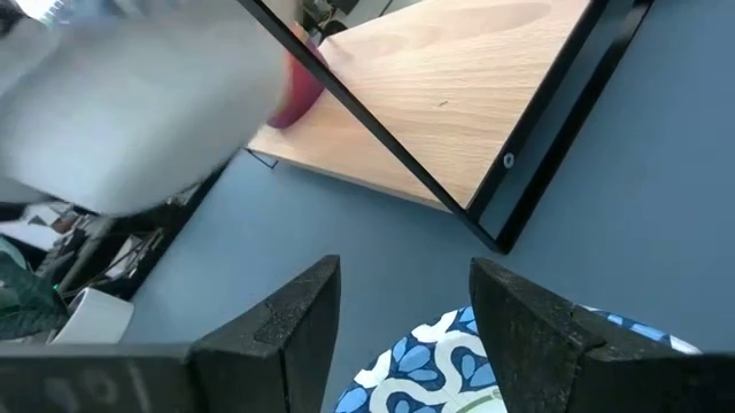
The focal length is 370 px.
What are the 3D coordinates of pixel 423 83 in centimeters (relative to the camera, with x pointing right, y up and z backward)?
(4.0, 9.7, -28.6)

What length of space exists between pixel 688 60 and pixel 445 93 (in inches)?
5.38

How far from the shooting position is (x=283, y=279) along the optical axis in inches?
13.65

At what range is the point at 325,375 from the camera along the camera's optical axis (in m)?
0.086

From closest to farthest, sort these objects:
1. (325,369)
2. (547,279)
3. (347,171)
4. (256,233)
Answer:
(325,369) → (547,279) → (347,171) → (256,233)

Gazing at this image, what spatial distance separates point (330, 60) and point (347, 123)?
0.622 feet

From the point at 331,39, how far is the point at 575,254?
470mm

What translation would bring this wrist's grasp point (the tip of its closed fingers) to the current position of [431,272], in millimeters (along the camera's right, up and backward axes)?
(28, -22, -127)

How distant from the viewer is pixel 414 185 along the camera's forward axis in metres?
0.227

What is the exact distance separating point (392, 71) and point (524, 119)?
16.8cm

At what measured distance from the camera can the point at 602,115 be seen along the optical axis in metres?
0.220

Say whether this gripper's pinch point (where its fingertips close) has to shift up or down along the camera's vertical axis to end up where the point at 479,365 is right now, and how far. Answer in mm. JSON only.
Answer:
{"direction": "down", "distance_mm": 52}

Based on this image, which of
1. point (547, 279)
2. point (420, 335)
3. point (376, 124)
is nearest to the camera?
point (376, 124)

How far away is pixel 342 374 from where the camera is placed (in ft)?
0.776

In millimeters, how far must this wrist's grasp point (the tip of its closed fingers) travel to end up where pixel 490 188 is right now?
104

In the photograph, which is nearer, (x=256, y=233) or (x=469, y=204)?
(x=469, y=204)

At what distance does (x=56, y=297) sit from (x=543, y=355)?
719 mm

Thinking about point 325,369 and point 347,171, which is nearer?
point 325,369

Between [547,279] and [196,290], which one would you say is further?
[196,290]

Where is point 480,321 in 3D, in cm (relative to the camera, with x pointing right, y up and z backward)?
(2.8, -2.9, -9.3)

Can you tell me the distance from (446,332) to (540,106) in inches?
5.25

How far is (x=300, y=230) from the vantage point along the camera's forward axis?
0.382m

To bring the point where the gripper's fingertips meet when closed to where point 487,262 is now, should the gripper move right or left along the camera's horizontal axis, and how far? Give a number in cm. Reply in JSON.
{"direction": "right", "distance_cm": 2.1}

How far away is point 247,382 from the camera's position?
0.046 metres

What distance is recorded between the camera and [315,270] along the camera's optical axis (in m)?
0.094

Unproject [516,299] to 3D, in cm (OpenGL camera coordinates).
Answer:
(3.0, -1.9, -7.5)

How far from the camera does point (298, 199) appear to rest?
16.84 inches
